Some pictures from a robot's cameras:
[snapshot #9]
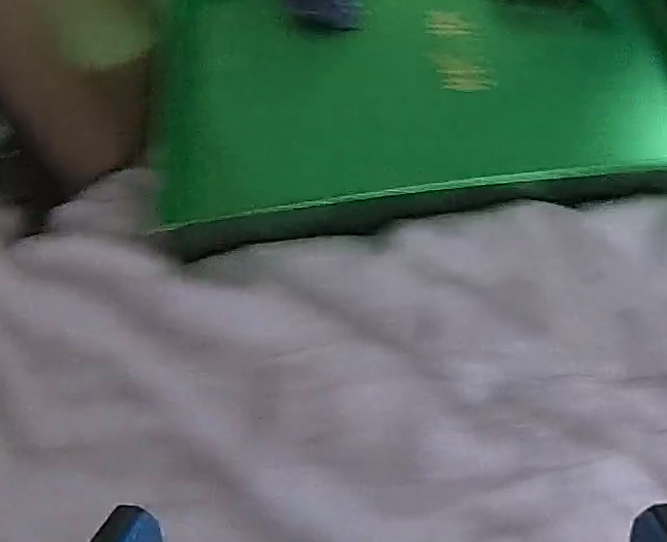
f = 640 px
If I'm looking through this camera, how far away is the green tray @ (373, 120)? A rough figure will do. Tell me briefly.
The green tray @ (373, 120) sits about 12 in away.
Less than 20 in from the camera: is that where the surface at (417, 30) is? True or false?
true
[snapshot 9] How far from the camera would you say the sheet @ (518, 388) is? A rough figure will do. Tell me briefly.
The camera is 9 in from the sheet @ (518, 388).
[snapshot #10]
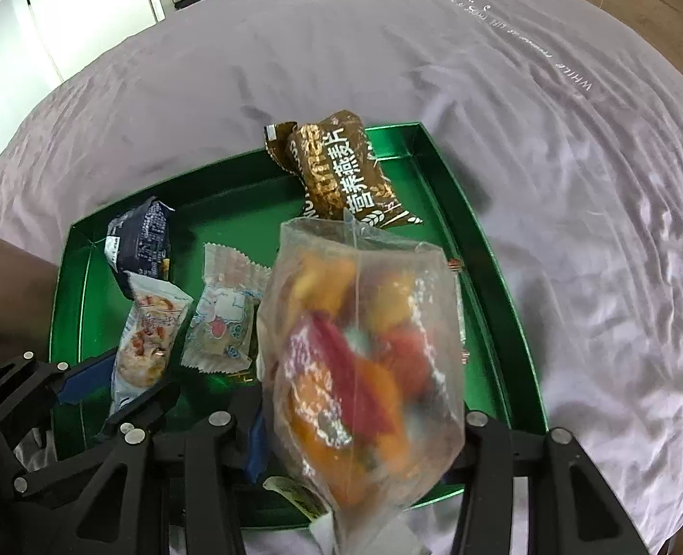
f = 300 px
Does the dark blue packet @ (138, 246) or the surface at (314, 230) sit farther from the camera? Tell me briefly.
Looks like the dark blue packet @ (138, 246).
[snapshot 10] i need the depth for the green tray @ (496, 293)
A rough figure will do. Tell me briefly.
Looks like 6 in.
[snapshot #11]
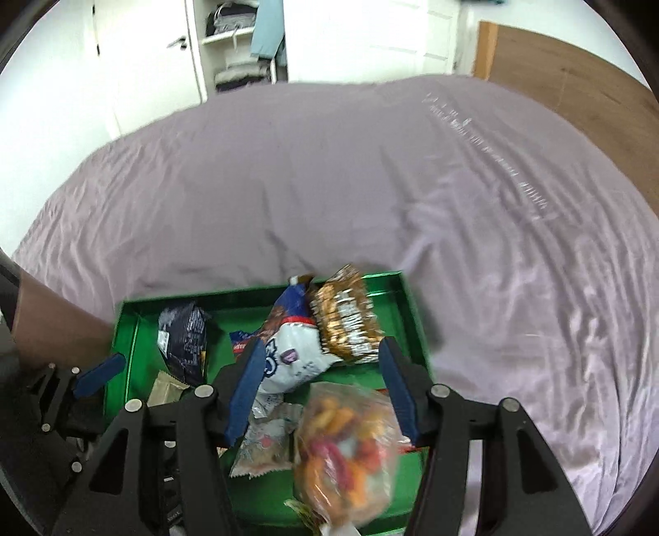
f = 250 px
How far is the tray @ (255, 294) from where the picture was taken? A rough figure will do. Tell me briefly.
Somewhere near 9 in.
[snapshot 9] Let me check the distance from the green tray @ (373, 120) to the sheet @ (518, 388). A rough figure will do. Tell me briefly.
Straight line: 6 in.
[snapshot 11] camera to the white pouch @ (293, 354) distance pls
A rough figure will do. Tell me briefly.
The depth is 6 in.
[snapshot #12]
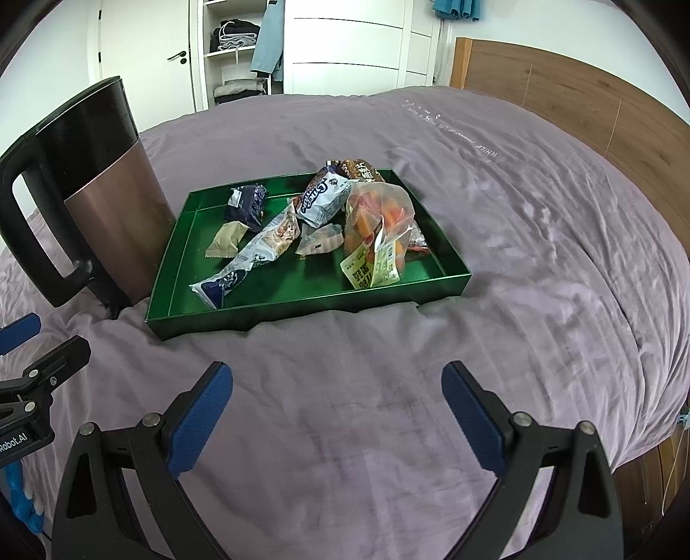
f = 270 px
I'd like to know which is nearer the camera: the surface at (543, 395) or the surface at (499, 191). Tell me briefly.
The closer one is the surface at (543, 395).
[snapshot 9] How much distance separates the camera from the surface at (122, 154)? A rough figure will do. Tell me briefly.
Its depth is about 12 in.
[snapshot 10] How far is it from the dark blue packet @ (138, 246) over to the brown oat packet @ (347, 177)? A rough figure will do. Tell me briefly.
5 in or so.
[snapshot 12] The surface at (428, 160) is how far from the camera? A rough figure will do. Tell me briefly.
Roughly 16 in.
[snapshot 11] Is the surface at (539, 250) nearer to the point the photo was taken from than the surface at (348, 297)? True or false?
false
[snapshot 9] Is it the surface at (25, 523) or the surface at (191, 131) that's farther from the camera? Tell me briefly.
The surface at (191, 131), it's more distant.
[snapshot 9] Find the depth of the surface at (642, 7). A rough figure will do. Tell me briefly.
The surface at (642, 7) sits about 13 in away.
